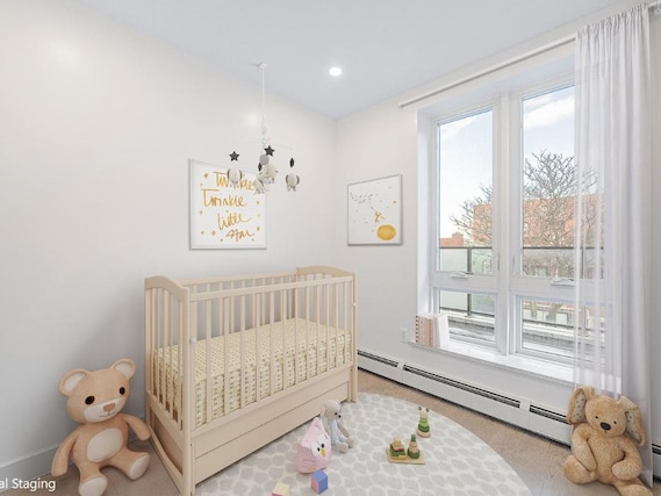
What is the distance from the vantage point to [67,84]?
1743mm

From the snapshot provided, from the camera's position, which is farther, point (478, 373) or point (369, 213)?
point (369, 213)

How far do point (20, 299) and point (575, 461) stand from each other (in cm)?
307

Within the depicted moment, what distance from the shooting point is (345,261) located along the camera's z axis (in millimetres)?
3272

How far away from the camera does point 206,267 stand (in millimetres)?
2317

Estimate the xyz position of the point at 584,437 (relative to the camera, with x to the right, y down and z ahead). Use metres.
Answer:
(1.39, 1.04, 1.64)

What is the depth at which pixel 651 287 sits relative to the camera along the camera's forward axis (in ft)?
5.29

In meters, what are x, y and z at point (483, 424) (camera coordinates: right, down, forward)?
(1.07, 1.23, 2.09)

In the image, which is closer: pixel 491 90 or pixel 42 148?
pixel 42 148

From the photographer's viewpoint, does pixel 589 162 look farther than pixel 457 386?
No

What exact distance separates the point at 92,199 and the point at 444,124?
9.16 feet

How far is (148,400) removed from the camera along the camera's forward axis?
1.93 metres

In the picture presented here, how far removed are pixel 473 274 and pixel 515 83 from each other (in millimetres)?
1489

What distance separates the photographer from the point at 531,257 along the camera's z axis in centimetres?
226

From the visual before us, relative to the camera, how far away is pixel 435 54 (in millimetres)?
2207

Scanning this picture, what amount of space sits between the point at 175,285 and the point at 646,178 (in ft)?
8.26

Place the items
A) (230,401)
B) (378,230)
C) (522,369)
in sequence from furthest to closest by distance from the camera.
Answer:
(378,230)
(522,369)
(230,401)

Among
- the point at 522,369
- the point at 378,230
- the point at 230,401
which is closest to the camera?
the point at 230,401

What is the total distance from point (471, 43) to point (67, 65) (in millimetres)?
2522

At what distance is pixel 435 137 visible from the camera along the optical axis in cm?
281

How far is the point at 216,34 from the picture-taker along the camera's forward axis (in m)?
2.01

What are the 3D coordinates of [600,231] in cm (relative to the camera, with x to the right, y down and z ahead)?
(152, -9, 169)

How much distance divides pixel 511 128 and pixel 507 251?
96cm
